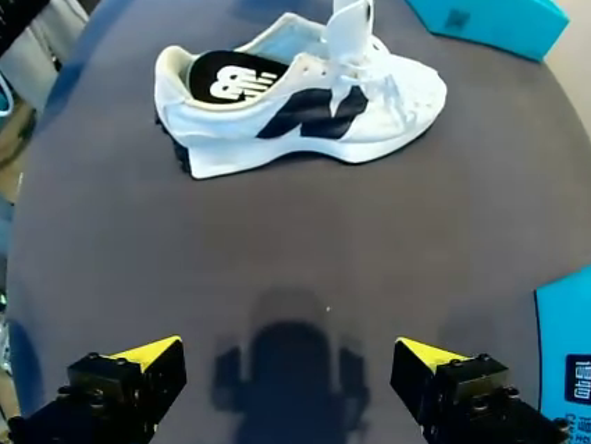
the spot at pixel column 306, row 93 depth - 21 cm
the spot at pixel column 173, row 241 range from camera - 26 cm
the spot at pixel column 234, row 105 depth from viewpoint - 21 cm
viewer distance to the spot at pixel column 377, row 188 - 28 cm
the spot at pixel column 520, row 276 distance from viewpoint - 25 cm
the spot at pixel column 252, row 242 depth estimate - 26 cm
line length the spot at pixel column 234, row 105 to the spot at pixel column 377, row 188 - 16 cm
